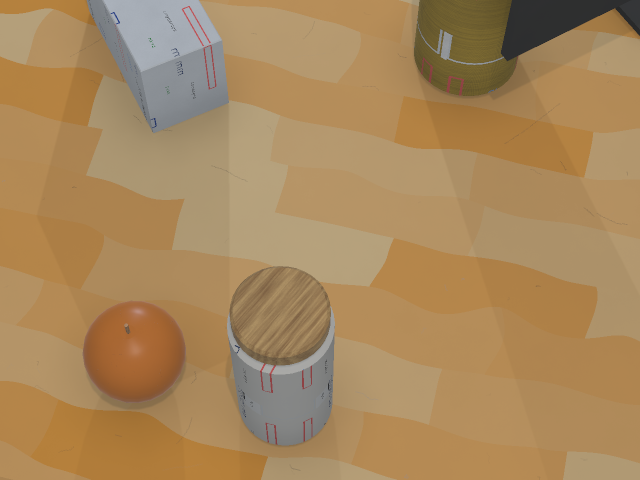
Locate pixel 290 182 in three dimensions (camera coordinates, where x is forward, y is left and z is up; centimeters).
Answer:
(89.8, 2.2, 4.2)

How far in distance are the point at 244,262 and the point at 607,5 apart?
12.31 inches

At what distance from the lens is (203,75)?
888 mm

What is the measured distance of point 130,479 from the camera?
78.9cm

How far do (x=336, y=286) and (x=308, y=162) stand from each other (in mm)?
105

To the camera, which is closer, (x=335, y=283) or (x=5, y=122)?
(x=335, y=283)

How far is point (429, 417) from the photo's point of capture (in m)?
0.81

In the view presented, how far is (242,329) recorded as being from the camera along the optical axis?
0.68 metres

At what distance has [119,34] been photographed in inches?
34.29

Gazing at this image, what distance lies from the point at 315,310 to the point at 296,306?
0.01 meters

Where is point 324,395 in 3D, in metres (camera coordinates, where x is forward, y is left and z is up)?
(0.754, -0.003, -0.096)

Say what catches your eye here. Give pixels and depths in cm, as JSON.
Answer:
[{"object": "jar", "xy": [282, 354], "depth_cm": 67.5}]

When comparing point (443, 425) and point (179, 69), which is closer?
point (443, 425)

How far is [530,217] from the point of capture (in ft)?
2.90

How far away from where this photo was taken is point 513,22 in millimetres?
812

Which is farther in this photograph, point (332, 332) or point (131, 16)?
point (131, 16)

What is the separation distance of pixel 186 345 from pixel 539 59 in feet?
1.17

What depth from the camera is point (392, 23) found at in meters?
0.97
